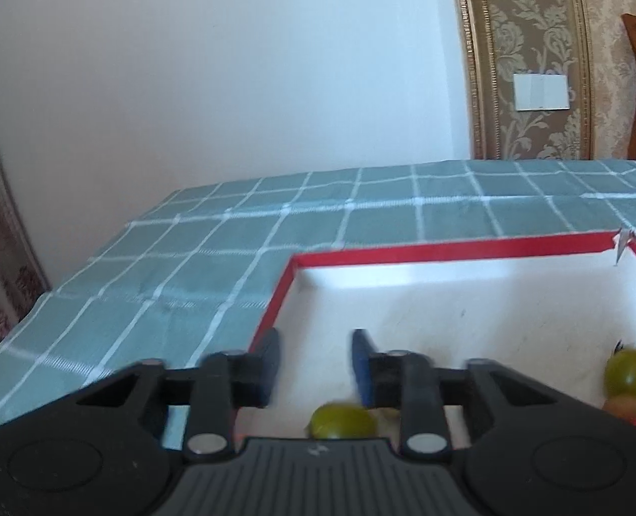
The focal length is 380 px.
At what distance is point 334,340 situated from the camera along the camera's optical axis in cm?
27.4

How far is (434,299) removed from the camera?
29.4 cm

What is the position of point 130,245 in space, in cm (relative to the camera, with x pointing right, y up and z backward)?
(-27.8, 1.7, -50.9)

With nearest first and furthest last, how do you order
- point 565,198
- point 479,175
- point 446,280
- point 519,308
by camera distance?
point 519,308 → point 446,280 → point 565,198 → point 479,175

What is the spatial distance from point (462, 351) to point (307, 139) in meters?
0.689

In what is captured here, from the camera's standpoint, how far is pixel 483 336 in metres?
0.248

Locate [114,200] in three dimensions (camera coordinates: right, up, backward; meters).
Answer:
(-0.514, 0.142, -0.843)

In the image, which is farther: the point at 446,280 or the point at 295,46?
the point at 295,46

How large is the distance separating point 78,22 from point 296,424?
0.965 m

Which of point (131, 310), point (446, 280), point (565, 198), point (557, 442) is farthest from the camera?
point (565, 198)

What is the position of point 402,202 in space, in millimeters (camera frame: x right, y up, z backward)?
(111, 73, -484)

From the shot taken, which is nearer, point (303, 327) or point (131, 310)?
point (303, 327)

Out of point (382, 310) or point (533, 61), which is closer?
point (382, 310)

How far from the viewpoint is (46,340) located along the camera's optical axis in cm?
32.1

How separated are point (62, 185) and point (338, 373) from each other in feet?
3.027

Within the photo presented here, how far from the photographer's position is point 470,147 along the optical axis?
2.574 feet

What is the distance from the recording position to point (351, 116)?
31.97 inches

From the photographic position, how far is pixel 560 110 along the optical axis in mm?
749

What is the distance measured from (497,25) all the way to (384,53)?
0.276 meters

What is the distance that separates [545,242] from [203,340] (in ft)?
1.007

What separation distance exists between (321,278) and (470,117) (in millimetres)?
633

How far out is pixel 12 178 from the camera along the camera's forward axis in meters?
0.769

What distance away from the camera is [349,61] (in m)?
0.755
